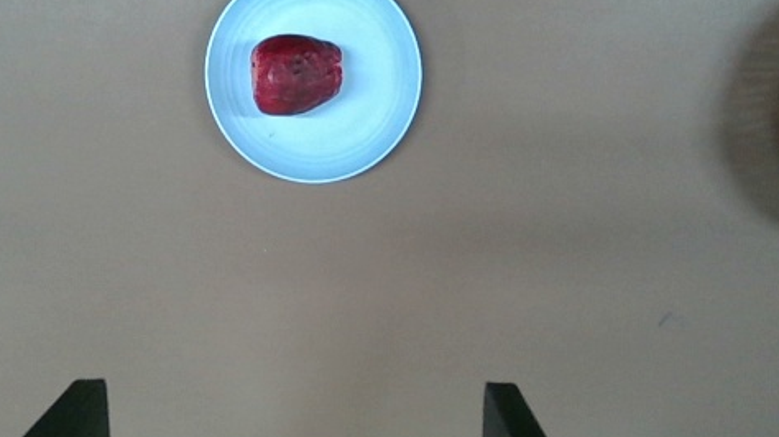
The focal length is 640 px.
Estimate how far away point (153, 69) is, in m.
0.615
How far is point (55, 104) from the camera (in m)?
0.626
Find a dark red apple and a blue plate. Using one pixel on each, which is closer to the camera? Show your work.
Dark red apple: at (295, 69), depth ≈ 54.1 cm
Blue plate: at (327, 143), depth ≈ 61.5 cm
Compare the depths: 54.1 < 61.5
Closer: dark red apple
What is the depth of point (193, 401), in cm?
69.0
